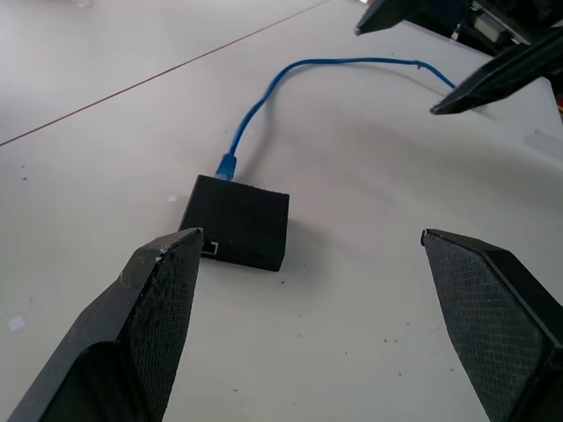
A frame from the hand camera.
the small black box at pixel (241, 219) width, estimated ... 5.3cm
